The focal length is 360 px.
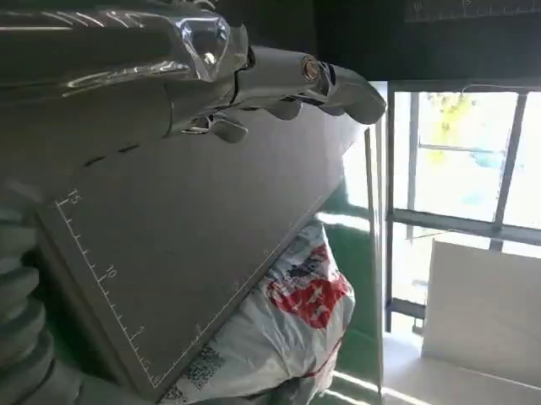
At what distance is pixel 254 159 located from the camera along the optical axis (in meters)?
0.265

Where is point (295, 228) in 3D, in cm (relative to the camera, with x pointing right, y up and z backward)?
(2.4, -2.4, -33.9)

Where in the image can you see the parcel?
(286, 330)

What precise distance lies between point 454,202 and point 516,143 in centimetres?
54.5

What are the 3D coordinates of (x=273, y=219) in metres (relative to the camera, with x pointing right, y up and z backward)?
(0.003, -0.014, -0.300)

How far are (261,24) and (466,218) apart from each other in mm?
2417

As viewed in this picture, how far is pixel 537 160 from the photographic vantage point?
72.87 inches

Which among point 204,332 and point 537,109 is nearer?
point 204,332

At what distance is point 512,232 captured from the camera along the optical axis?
2.060m

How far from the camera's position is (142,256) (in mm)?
177

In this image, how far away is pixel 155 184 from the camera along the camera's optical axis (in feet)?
0.597

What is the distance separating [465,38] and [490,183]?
2.177 m

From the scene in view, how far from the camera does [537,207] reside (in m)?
1.950

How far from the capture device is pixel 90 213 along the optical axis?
15.1cm

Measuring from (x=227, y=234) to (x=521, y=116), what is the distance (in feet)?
6.976

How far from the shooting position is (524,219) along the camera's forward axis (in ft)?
6.636

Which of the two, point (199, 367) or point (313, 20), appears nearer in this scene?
point (199, 367)

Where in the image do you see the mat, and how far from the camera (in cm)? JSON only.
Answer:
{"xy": [210, 237], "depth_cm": 22.5}
